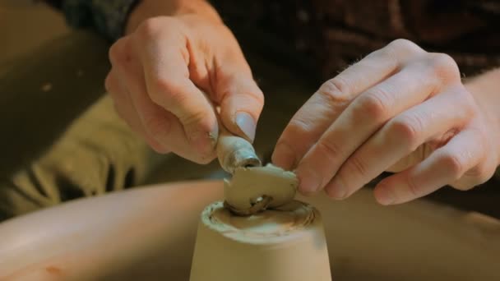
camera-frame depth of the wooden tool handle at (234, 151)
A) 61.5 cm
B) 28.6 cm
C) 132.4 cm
A

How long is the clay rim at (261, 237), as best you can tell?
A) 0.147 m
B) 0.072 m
B

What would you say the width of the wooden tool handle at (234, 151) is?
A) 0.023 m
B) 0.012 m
A

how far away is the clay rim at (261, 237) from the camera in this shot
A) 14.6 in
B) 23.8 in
B

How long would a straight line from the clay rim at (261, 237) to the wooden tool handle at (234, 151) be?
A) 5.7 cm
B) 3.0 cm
A

